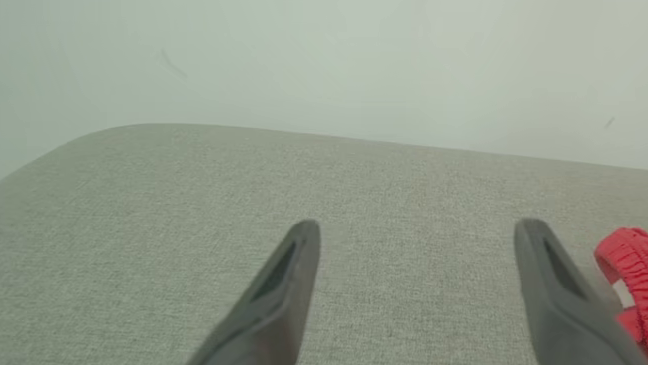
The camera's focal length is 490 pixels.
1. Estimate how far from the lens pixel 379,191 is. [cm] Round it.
About 39 centimetres.
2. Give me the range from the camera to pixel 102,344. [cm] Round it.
The depth is 26 centimetres.
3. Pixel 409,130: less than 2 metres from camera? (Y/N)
Y
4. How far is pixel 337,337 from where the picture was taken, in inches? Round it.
10 inches from the camera.
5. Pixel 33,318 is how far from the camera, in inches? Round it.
It's about 11 inches away.
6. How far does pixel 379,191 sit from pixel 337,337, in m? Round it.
approx 0.16 metres
